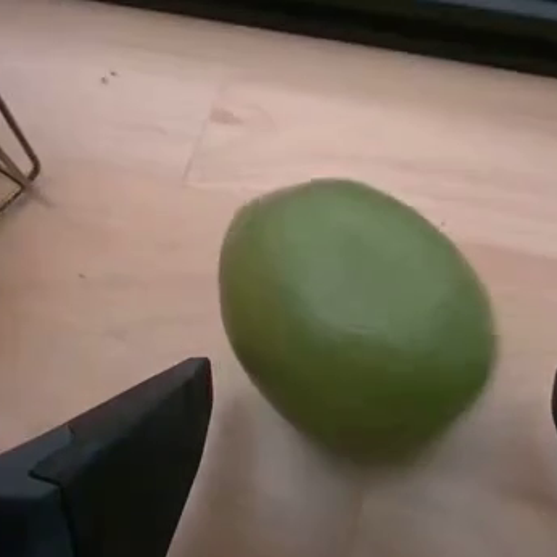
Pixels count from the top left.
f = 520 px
In the plane at right angles to the fingers, the tool must move to align with the green fruit by 1 centimetre to the left and 2 centimetres up.
The distance between the lens and the green fruit is 10 centimetres.
